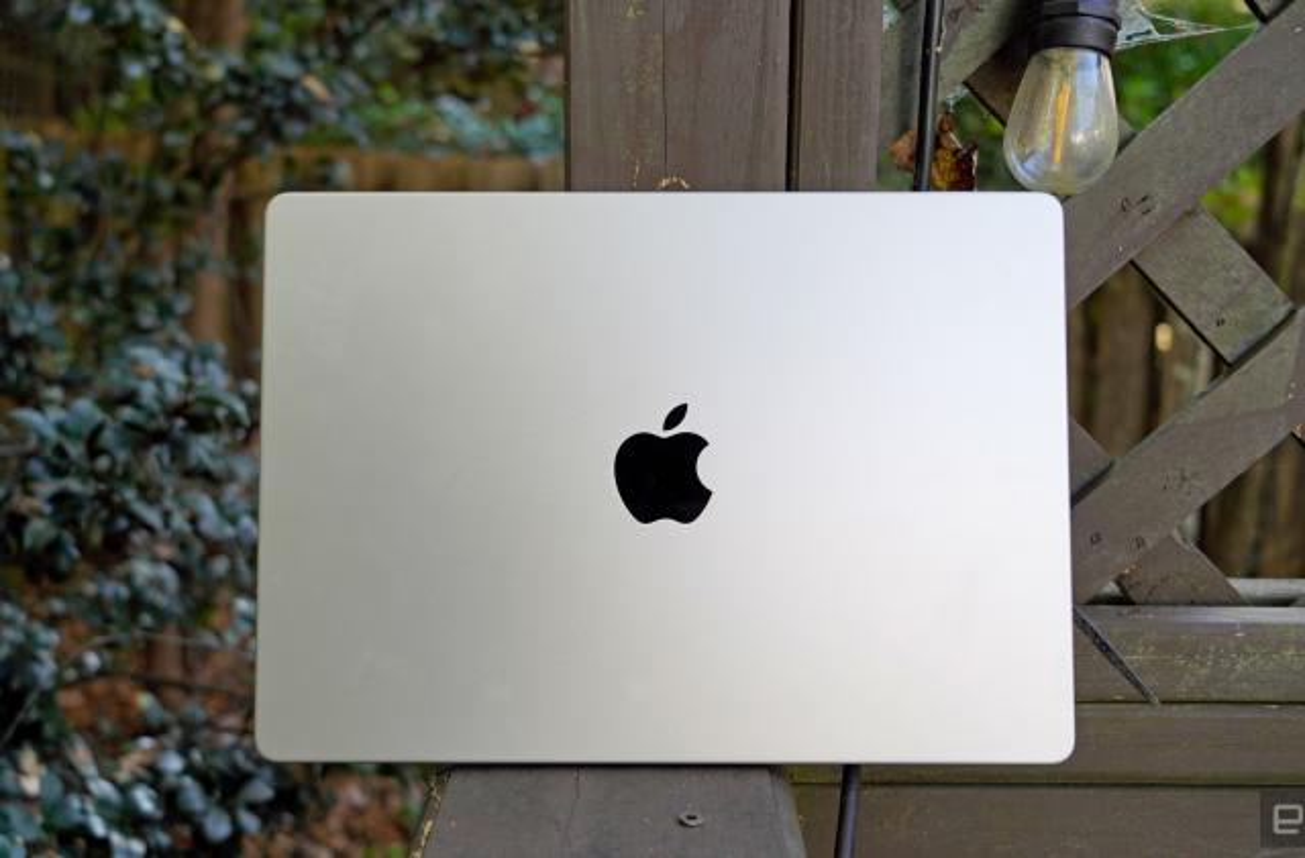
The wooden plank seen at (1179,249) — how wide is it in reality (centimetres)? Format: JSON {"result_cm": 4.2}
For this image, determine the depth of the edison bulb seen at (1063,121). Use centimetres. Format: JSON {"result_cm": 80.7}
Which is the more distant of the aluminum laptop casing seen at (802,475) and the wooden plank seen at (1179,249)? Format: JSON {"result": "wooden plank"}
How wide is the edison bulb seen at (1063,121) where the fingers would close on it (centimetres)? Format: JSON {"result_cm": 4.7}
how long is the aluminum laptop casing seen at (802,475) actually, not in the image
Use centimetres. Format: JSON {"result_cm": 31.2}
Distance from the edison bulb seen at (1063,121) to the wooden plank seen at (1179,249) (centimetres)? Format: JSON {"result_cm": 14.0}
